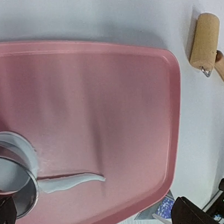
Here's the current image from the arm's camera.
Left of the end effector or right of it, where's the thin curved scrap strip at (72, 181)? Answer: Left
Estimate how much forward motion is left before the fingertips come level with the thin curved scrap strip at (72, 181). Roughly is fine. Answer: 8 cm
